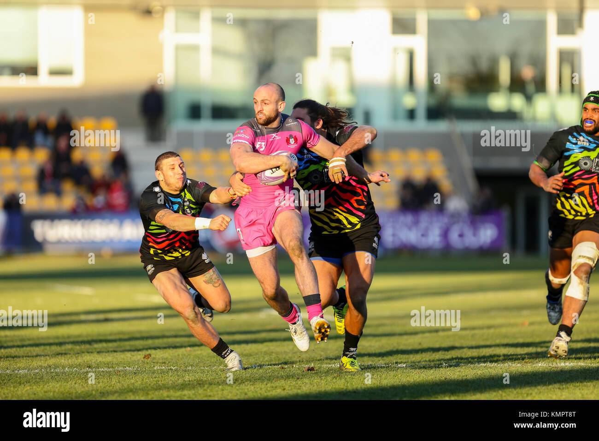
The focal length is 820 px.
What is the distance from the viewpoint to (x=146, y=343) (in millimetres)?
9664

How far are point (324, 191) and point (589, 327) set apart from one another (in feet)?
16.5

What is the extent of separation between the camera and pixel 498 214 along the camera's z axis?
2678 centimetres

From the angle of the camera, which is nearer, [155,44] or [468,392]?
[468,392]

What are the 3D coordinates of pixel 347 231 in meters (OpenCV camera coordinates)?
(0.46, 0.10, 7.79)

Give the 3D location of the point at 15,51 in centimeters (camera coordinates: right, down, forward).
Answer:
(-1175, -698, 3378)

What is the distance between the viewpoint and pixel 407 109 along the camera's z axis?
111ft

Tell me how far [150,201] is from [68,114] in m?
27.6

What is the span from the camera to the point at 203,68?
33844 millimetres

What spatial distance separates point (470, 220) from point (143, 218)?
20.2 metres

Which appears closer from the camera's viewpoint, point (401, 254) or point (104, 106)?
point (401, 254)

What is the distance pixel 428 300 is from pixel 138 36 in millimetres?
23293

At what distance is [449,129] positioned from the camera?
33.2m

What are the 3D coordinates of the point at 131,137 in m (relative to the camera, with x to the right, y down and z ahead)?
(-6.79, -3.36, 32.97)

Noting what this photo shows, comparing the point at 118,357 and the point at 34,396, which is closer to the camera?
the point at 34,396

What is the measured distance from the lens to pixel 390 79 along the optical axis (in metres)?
33.8

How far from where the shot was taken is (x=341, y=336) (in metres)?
10.7

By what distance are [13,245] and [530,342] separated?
65.0 feet

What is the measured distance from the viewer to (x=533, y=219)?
33500 mm

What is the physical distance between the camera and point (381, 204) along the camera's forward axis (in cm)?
3041

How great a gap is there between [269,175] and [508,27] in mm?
29914
